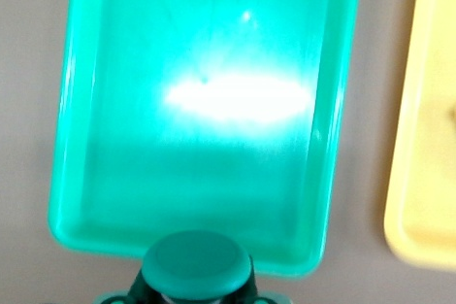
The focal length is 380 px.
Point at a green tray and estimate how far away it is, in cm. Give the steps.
Position in the image: (209, 38)
Opposite edges: (64, 66), (344, 93)
Size in pixels = √((344 − 64)² + (93 − 66)²) = 281 px
True size ≈ 24.7 cm
Distance from the camera = focal length × true size ÷ size in pixels = 380 × 24.7 ÷ 281 = 33.4 cm
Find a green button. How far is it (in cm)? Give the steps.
Position in the image: (191, 265)
Opposite edges: (143, 265), (250, 265)
Size in pixels = 250 − 143 = 107 px
True size ≈ 3.7 cm
Distance from the camera = focal length × true size ÷ size in pixels = 380 × 3.7 ÷ 107 = 13.1 cm
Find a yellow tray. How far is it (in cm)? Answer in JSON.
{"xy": [448, 219], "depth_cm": 35.5}
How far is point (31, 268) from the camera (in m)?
0.37
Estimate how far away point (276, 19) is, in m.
0.35
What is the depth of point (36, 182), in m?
0.36
